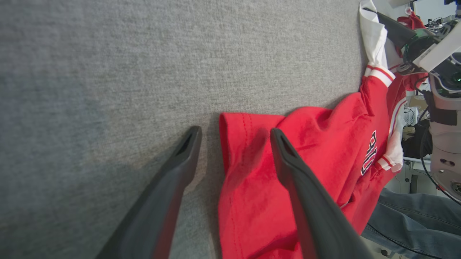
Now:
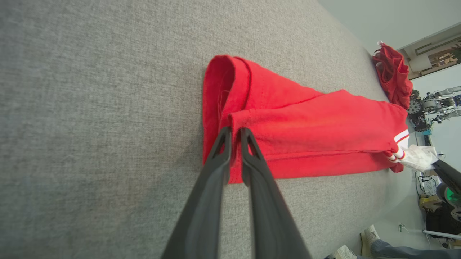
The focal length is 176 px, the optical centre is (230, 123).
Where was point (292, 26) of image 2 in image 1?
[316, 71]
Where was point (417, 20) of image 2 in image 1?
out of view
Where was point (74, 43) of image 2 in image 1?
out of view
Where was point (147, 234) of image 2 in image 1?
out of view
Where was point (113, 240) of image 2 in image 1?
out of view
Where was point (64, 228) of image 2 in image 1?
out of view
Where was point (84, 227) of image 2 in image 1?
out of view
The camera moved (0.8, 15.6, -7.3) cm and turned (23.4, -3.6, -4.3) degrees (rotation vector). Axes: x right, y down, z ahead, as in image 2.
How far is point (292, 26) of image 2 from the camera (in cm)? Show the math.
Same point in image 1: (316, 71)
Lens distortion: small
Without the rotation = (316, 71) rotated by (-23.4, 3.6, 4.3) degrees = (329, 151)
Disparity in y = 151 - 26 = 125 px
Pixels from centre = 151 - 123 = 28 px
Depth = (focal length · move down - pixels from centre · move ahead) / disparity = (176 · 15.6 - 28 · (-7.3)) / 125 = (2745.6 - (-204.4)) / 125 = 2950 / 125 = 23.6 cm
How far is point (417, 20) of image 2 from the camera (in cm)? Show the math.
Same point in image 1: out of view, so can't triangulate
Depth by eye ≈ 74.3 cm
